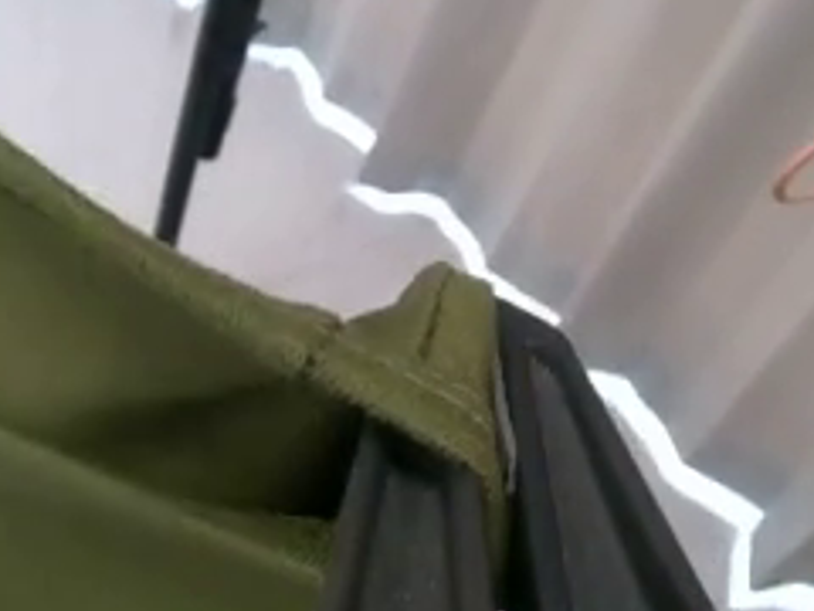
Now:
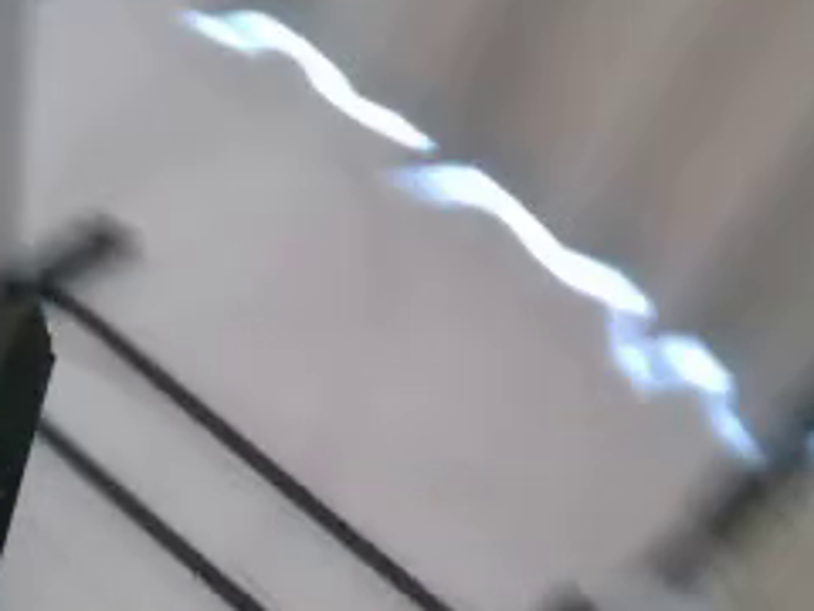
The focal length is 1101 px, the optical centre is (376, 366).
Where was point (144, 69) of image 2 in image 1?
[302, 232]
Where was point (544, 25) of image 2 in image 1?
[700, 247]
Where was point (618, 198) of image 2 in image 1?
[755, 426]
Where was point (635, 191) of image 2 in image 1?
[773, 423]
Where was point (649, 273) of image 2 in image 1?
[777, 506]
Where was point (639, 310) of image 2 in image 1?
[762, 542]
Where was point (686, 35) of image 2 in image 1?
out of view
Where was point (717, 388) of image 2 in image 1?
out of view
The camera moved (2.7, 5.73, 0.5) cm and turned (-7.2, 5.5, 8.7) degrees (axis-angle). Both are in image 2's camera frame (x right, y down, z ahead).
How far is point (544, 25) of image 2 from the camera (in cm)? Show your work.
Same point in image 1: (700, 247)
Lens distortion: small
Corrected for the turn = (700, 247) rotated by (7.2, -5.5, -8.7) degrees = (563, 69)
Disparity in y = 69 - 25 = 44 px
Pixels from centre = 69 - 366 = -297 px
Depth = (focal length * move down - pixels from centre * move ahead) / disparity = (1101 * 5.73 - (-297) * 0.5) / 44 = (6308.73 - (-148.5)) / 44 = 6457.23 / 44 = 146.8 cm
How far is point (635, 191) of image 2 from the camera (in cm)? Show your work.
Same point in image 1: (773, 423)
Lens distortion: small
Corrected for the turn = (773, 423) rotated by (7.2, -5.5, -8.7) degrees = (653, 234)
Disparity in y = 234 - 191 = 43 px
Pixels from centre = 234 - 366 = -132 px
Depth = (focal length * move down - pixels from centre * move ahead) / disparity = (1101 * 5.73 - (-132) * 0.5) / 43 = (6308.73 - (-66)) / 43 = 6374.73 / 43 = 148.2 cm
